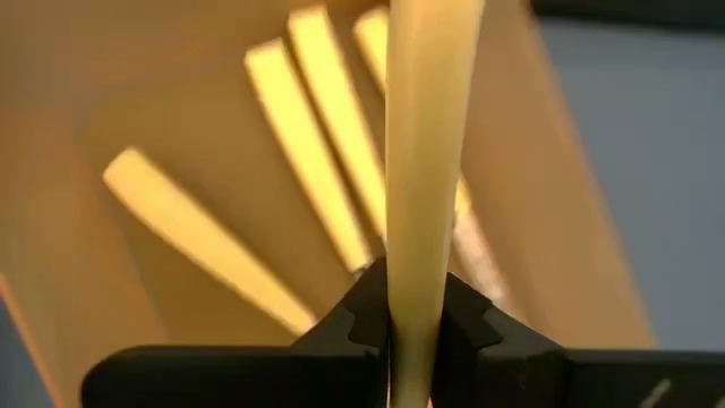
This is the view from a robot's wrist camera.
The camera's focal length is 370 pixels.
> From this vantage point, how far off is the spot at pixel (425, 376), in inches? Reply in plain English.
Close to 3.1 inches.
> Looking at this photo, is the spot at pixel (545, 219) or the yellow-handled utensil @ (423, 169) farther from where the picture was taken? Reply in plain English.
I think the spot at pixel (545, 219).
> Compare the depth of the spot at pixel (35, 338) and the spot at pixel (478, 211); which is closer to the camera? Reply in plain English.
Pretty sure it's the spot at pixel (35, 338).
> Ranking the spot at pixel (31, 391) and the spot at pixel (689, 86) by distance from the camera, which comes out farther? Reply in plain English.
That's the spot at pixel (689, 86).
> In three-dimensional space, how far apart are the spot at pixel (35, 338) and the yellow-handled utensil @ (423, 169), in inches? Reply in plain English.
It's about 7.2 inches.
